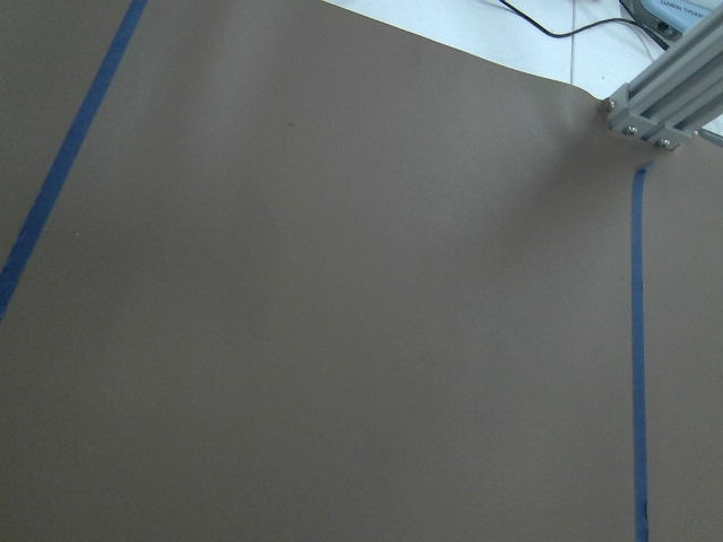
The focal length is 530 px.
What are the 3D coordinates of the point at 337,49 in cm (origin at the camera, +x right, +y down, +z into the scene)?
(-1.8, -16.2, 37.8)

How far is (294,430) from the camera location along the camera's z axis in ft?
0.951

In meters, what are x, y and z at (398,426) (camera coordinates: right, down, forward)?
(0.021, 0.089, 0.307)

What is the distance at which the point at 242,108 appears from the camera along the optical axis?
34.1 cm

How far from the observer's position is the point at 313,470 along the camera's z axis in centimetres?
28.6

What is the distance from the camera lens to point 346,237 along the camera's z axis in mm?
335

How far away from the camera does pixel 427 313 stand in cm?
33.4

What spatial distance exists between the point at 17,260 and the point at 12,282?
12 millimetres

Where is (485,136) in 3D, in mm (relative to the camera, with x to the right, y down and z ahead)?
(92, -103, 392)

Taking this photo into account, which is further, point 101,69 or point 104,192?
point 101,69

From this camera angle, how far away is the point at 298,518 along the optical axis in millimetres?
277

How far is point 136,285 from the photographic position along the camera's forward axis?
0.290 meters

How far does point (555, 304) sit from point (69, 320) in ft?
0.986

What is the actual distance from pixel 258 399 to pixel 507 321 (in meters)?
0.169

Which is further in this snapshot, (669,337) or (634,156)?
(634,156)

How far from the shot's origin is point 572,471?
0.329m

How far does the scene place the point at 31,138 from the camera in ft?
0.975

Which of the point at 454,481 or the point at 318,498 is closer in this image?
the point at 318,498

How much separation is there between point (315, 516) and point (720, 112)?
0.424m

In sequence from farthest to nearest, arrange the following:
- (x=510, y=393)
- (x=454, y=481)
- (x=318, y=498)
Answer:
(x=510, y=393) → (x=454, y=481) → (x=318, y=498)

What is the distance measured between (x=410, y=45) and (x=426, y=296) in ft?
0.648

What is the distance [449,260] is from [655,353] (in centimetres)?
16.8

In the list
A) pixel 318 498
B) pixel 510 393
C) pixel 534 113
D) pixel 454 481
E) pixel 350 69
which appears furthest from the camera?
pixel 534 113
